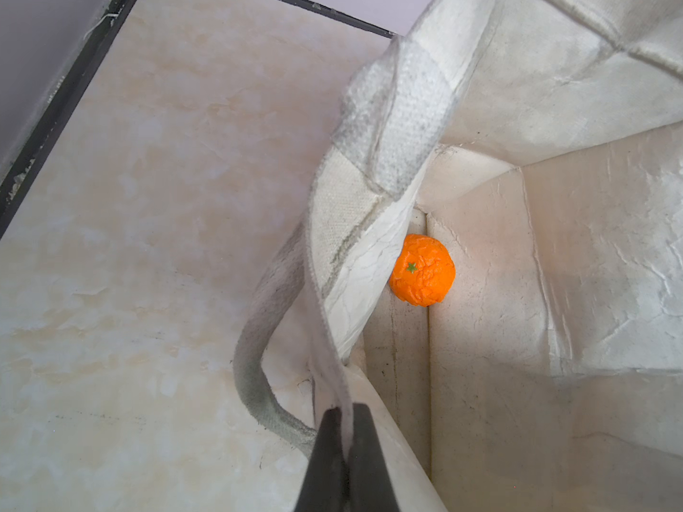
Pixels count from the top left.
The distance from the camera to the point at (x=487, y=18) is 0.107 m.
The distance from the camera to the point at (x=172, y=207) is 0.330 m.
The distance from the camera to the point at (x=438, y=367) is 0.326 m.
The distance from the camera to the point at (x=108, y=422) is 0.264 m.
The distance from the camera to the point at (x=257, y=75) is 0.408 m.
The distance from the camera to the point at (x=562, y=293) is 0.268 m.
